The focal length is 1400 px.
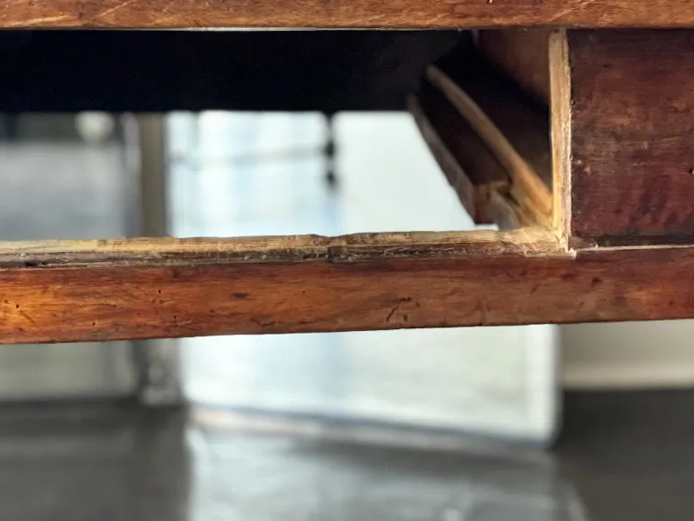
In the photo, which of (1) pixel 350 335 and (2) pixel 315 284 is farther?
(1) pixel 350 335

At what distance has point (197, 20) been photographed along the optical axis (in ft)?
1.92

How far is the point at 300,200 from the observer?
279cm

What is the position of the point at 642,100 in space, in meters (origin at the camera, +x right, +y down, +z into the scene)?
(0.13, -0.07, 0.63)

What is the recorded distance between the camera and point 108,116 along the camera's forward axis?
8.95ft

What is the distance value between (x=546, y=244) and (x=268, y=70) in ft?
2.14

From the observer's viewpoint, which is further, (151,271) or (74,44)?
(74,44)

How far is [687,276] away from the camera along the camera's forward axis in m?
0.64

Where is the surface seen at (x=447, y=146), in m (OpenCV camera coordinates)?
(0.07, -0.08, 0.95)

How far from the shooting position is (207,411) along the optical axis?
2558 millimetres

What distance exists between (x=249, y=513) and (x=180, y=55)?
101 centimetres

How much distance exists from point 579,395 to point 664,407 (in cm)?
17

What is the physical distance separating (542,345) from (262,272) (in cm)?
172

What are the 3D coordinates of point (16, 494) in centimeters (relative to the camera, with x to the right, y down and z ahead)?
(-50, 35, 219)

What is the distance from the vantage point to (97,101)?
1249mm

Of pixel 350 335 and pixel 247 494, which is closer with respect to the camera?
pixel 247 494

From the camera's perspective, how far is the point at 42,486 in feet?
7.29

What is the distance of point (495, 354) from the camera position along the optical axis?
94.6 inches

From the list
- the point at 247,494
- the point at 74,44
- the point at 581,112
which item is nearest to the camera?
the point at 581,112

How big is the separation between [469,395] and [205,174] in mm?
695

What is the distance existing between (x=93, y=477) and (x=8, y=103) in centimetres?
111

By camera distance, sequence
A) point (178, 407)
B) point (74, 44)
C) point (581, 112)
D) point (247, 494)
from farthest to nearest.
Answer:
point (178, 407) → point (247, 494) → point (74, 44) → point (581, 112)

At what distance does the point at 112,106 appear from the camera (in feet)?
4.13
